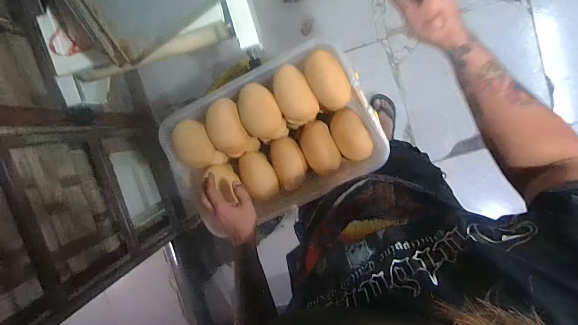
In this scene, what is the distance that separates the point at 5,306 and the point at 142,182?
0.666 metres

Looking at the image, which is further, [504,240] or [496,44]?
[496,44]

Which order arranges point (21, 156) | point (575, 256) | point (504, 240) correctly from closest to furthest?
point (575, 256)
point (504, 240)
point (21, 156)

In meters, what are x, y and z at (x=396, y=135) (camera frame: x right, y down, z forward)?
(0.500, -0.124, 1.511)

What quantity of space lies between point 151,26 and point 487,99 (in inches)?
20.90

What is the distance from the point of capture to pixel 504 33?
4.343 ft

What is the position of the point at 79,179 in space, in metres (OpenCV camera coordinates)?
(-0.680, 0.055, 1.055)

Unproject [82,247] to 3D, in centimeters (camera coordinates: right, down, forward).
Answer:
(-63.7, 26.2, 100.2)

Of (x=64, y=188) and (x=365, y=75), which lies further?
(x=365, y=75)

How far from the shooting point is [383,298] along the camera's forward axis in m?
0.299

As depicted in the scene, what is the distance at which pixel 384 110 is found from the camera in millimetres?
1412

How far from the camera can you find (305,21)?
1.442 meters

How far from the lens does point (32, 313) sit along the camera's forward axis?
0.795 metres

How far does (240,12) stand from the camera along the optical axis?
733mm

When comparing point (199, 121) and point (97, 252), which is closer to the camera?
point (199, 121)

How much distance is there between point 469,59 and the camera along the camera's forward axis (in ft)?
1.483

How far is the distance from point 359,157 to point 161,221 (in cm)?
82.5

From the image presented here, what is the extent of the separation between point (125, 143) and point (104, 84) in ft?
1.354

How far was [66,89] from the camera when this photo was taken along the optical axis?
2.488 feet

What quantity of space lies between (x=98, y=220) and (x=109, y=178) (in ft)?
0.551

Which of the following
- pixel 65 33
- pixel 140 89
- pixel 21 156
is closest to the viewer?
pixel 65 33

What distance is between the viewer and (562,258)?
0.228 metres

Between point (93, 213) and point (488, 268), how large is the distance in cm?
116.1
